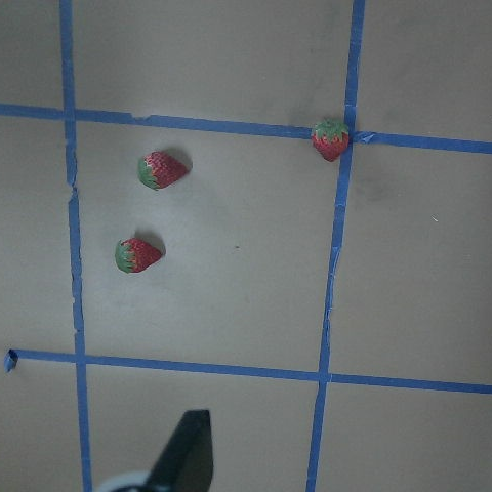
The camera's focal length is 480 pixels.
Prompt: What's the approach distance from the fingertips to the strawberries?
Options: 20.3 inches | 9.7 inches
Response: 9.7 inches

Prompt: How far laterally do the gripper fingers have to travel to be aligned with the strawberries?
Options: right by 5.6 inches | left by 5.6 inches
Response: left by 5.6 inches

Prompt: How should the TCP move vertically in its camera image, up or down, to point straight at the strawberries?
Options: down | up
Response: up

